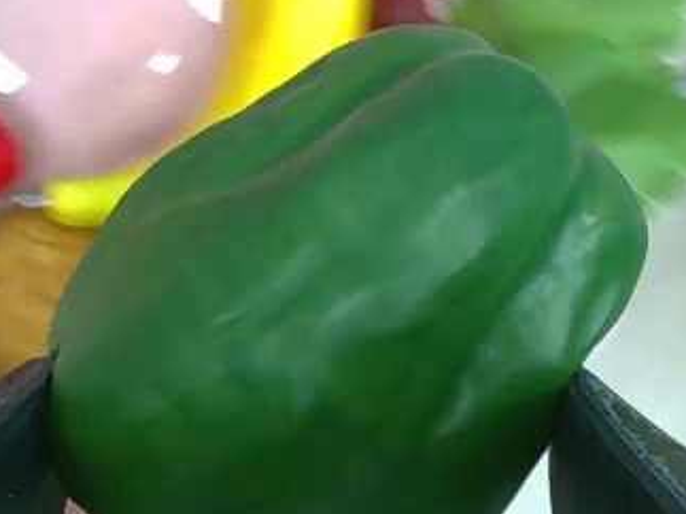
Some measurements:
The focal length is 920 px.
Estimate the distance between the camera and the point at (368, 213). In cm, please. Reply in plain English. 12 cm, roughly.
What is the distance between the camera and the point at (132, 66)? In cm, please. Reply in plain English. Roughly 33 cm.
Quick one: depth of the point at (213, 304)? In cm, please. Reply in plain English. That's 12 cm.
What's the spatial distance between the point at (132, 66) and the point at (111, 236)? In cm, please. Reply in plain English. Best guess: 21 cm.
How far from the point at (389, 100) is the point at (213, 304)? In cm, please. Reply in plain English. I'd say 4 cm.
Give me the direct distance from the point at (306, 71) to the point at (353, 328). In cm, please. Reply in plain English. Somewhere around 5 cm.
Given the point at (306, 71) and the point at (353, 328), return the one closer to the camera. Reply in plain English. Looks like the point at (353, 328).
